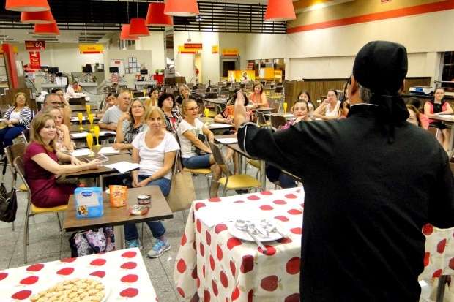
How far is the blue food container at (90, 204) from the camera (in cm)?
213.7
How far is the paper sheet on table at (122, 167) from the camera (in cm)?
324.8
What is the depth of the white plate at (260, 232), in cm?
164.8
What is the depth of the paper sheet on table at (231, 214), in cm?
194.1
